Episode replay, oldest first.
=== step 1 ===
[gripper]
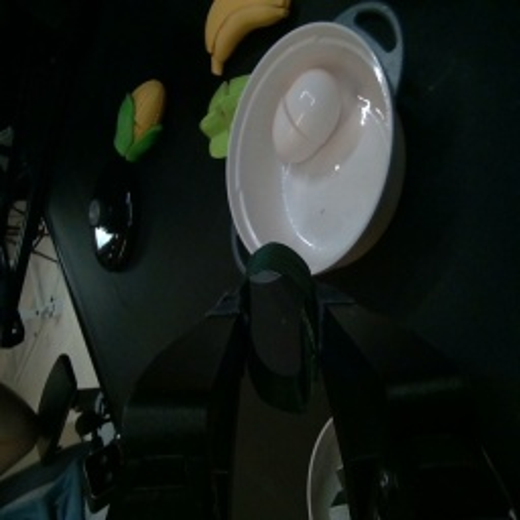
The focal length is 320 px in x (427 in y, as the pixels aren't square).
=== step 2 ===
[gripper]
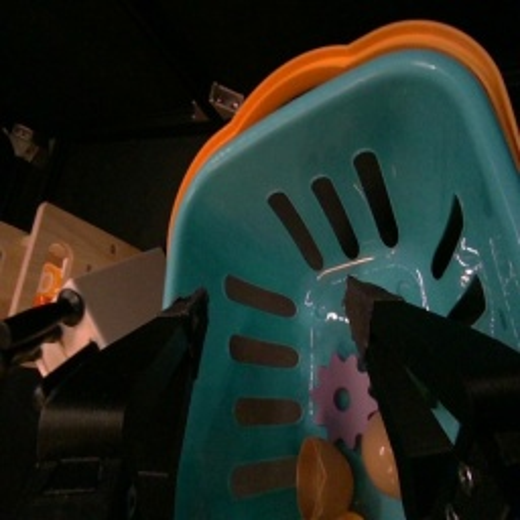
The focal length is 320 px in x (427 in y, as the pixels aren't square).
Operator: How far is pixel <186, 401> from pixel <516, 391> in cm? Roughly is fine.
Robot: About 10 cm, straight-line.
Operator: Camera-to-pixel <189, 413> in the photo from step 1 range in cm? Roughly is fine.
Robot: It's 7 cm away.
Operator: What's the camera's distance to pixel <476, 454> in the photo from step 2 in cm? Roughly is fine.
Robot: Approximately 7 cm.
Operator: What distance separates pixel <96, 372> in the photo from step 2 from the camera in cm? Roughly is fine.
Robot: The depth is 8 cm.
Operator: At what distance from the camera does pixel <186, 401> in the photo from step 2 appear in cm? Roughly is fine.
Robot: It's roughly 11 cm from the lens.
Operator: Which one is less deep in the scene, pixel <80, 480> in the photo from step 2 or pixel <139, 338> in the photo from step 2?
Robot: Going with pixel <80, 480> in the photo from step 2.
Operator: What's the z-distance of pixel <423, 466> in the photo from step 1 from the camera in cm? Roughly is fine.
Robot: The camera is 7 cm from pixel <423, 466> in the photo from step 1.
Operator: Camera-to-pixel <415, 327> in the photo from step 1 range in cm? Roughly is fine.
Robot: Depth: 19 cm.
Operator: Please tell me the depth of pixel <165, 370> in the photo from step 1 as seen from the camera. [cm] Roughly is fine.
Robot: It's 8 cm away.
